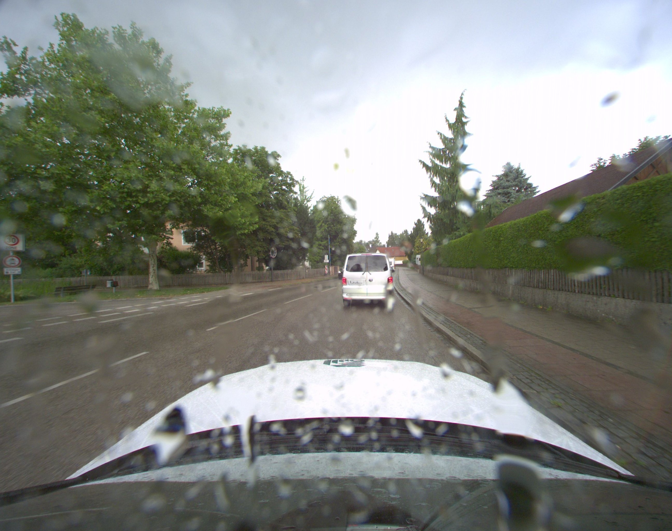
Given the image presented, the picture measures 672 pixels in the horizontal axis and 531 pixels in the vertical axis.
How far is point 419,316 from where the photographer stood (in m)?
7.29

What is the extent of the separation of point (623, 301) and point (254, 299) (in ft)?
39.5

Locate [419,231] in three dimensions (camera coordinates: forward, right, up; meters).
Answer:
(54.70, 17.07, 6.94)

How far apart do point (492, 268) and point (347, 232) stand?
34.8 m

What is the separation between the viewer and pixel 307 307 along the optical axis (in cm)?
925

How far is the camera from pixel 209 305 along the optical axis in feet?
32.9

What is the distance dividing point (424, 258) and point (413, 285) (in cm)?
1065

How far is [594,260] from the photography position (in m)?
5.35

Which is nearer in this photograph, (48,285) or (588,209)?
(588,209)

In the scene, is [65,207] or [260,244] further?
[260,244]

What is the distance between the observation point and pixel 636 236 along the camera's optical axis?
446cm

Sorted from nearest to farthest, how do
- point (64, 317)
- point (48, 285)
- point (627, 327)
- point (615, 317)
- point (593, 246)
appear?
point (627, 327)
point (615, 317)
point (593, 246)
point (64, 317)
point (48, 285)

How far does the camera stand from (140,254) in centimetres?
2252

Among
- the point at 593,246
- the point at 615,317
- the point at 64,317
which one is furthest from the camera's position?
the point at 64,317

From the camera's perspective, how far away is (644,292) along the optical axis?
4.50m

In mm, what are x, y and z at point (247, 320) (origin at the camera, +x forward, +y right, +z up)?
(7203, -2681, -1592)

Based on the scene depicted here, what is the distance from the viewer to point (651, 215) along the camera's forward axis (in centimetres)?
421

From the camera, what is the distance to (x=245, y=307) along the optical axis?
31.4 feet

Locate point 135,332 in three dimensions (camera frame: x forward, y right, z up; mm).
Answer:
(6142, -5010, -1649)

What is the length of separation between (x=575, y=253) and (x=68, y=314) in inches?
611

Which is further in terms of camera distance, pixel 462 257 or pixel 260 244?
pixel 260 244

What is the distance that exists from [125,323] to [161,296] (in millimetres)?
7386

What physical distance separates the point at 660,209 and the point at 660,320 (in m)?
1.82
